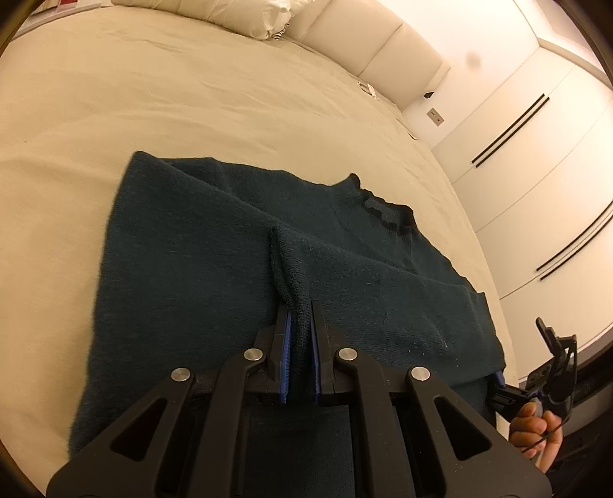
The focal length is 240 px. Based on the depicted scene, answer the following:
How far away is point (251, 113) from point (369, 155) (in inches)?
8.71

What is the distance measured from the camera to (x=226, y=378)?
6.1cm

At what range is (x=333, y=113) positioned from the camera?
0.423 m

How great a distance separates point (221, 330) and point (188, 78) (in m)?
0.317

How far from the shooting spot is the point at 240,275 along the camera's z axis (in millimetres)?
113

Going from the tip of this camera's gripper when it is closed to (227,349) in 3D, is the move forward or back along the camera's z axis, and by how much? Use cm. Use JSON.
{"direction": "back", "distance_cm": 3.7}

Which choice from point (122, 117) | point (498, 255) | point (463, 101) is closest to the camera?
point (122, 117)

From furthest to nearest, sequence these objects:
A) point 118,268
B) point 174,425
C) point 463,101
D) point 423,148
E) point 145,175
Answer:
point 463,101
point 423,148
point 145,175
point 118,268
point 174,425

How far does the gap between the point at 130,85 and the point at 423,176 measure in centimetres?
64.7

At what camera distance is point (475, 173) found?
140.2 centimetres

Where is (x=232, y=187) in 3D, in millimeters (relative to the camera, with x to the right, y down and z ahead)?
(-42, -38, 144)

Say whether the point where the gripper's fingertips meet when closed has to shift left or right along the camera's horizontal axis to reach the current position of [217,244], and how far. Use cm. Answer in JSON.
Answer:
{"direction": "left", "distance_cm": 4.0}

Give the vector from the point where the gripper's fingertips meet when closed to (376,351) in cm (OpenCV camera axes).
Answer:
(4.8, 2.9, 0.2)

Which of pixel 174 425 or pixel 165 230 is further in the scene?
pixel 165 230

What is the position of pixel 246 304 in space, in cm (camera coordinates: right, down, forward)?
(-2.4, 2.6, 10.7)

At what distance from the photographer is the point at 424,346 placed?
15.3 cm

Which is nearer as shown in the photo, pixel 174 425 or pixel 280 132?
pixel 174 425

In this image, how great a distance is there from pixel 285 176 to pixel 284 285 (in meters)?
0.098

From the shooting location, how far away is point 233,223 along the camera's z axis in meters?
0.122

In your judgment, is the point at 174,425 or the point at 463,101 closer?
the point at 174,425

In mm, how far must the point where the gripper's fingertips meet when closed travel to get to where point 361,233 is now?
100

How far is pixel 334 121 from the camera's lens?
390mm

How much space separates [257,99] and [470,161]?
1.911m

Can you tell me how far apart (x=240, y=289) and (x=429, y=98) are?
2.114 m

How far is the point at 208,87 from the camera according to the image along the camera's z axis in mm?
239

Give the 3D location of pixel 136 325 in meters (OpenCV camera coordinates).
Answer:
(-0.067, 0.031, 0.077)

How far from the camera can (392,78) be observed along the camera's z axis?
3.994ft
